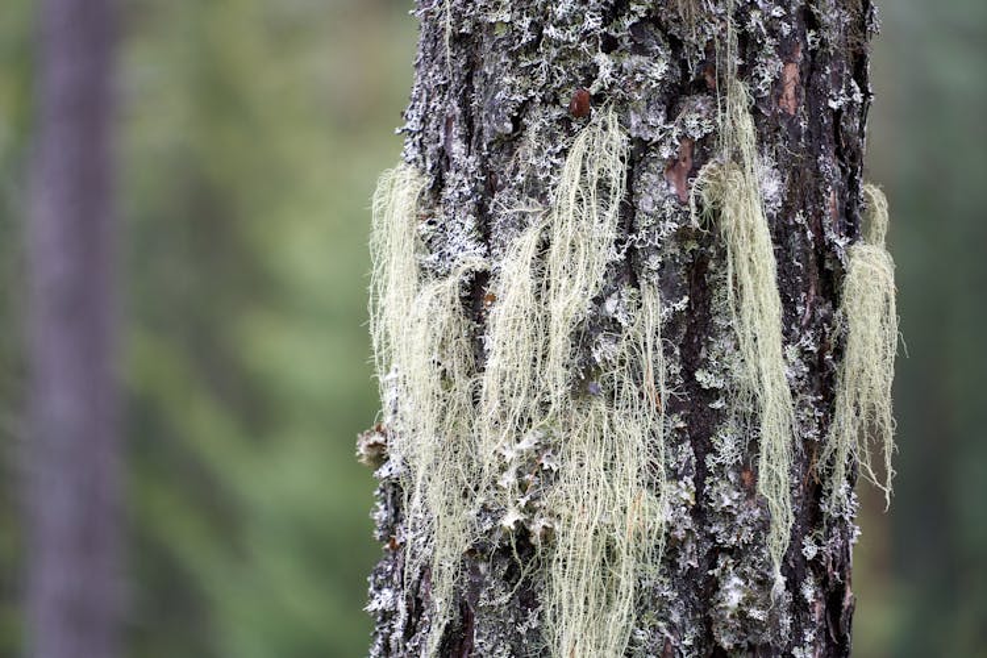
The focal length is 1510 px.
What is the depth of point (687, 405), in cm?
75.3
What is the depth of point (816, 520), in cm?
78.0
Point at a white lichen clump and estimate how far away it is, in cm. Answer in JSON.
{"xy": [866, 361], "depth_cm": 78.5}
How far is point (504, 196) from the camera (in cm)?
76.5
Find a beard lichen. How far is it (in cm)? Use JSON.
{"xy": [753, 308], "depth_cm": 74.7}
